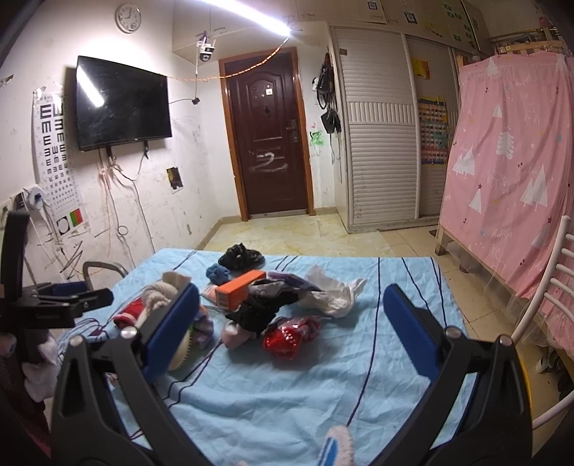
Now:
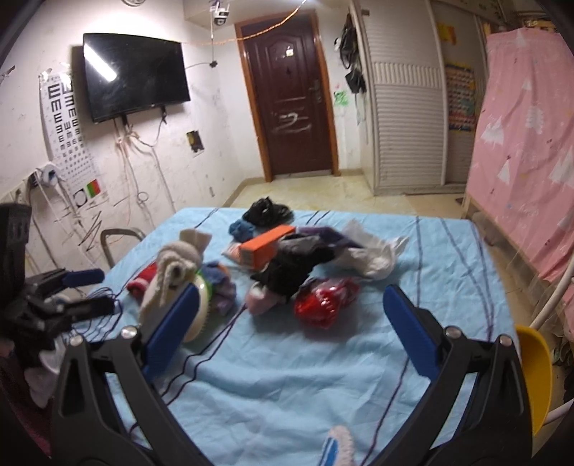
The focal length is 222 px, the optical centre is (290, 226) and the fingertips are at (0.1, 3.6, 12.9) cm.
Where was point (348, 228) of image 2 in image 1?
[311, 273]
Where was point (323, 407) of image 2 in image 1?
[291, 423]
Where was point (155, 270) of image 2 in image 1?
[142, 307]
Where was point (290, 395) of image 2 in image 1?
[261, 414]
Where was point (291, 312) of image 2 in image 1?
[260, 346]
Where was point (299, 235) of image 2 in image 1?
[267, 280]
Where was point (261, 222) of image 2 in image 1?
[235, 266]
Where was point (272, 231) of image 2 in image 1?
[245, 275]
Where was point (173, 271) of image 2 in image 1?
[159, 309]
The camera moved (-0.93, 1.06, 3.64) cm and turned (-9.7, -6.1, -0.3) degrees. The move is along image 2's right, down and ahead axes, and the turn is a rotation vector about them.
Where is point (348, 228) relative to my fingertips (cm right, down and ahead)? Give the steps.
In image 1: (311, 273)
Lens distortion: too large to triangulate
Estimated depth ≈ 23.9 cm
Right of the camera ≈ 6.4 cm
Down from the camera ≈ 0.3 cm
Offset = (right, down, depth) - fingertips = (6.4, 0.3, 23.9) - (0.1, 3.6, 12.9) = (6.3, -3.3, 11.0) cm
Between the fingers? no
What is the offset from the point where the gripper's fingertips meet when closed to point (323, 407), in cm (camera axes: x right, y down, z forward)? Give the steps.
In image 1: (291, 423)
Lens distortion: too large to triangulate
Estimated depth ≈ 11.8 cm
Right of the camera ≈ 2.4 cm
Down from the camera ≈ 13.0 cm
Offset = (right, down, depth) - fingertips = (2.4, 13.0, 11.8) - (0.1, 3.6, 12.9) = (2.3, 9.4, -1.1) cm
Between the fingers? no
